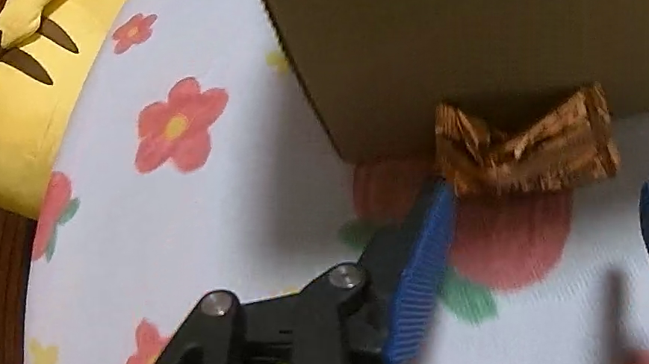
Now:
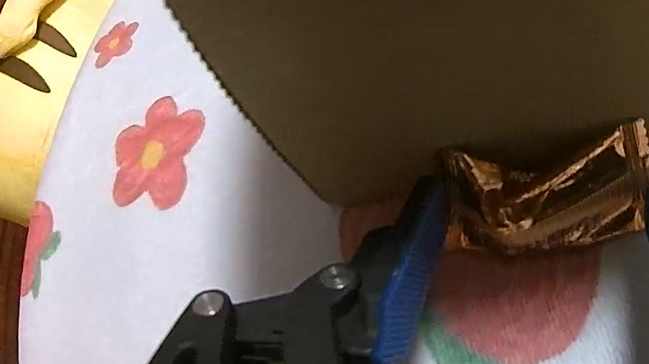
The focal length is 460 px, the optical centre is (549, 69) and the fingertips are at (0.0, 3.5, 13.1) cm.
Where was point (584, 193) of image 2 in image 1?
[555, 143]
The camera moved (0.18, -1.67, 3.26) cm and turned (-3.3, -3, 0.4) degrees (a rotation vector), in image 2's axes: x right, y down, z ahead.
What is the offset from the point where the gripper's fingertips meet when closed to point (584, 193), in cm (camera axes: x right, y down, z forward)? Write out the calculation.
In image 1: (555, 143)
Lens distortion: small
Corrected for the turn = (555, 143) rotated by (3.3, 3, -0.4) degrees = (579, 116)
Parallax in y = 116 − 193 = -77 px
Pixels from centre = 116 − 69 = 47 px
Depth = (focal length × move down − pixels from centre × move ahead) ÷ parallax = (460 × (-1.67) − 47 × 3.26) ÷ (-77) = (-768.2 − 153.22) ÷ (-77) = -921.42 ÷ (-77) = 12.0 cm
Right of the camera = (x − centre x) × depth ÷ focal length = (584 − 549) × 12.0 ÷ 460 = 0.9 cm
Down from the camera = (y − centre y) × depth ÷ focal length = (193 − 69) × 12.0 ÷ 460 = 3.2 cm
Offset = (right, down, depth) − fingertips = (0.9, 3.2, 12.0) − (0.0, 3.5, 13.1) = (0.9, -0.3, -1.1) cm
Between the fingers? yes
